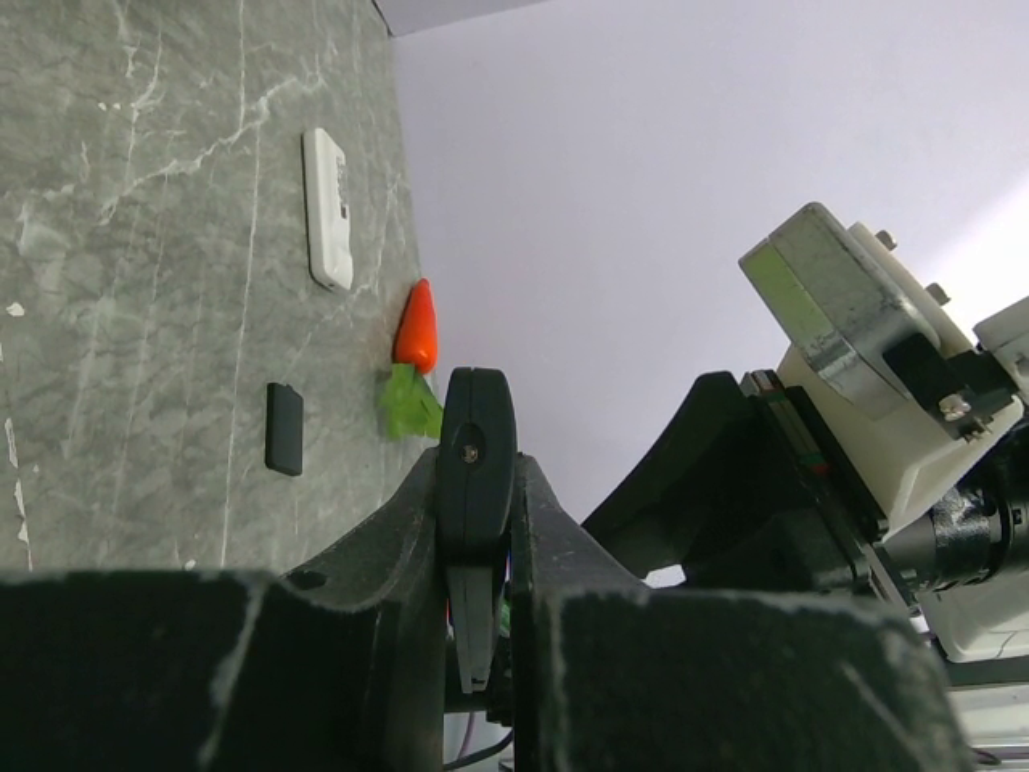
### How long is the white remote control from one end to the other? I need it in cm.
13.5 cm

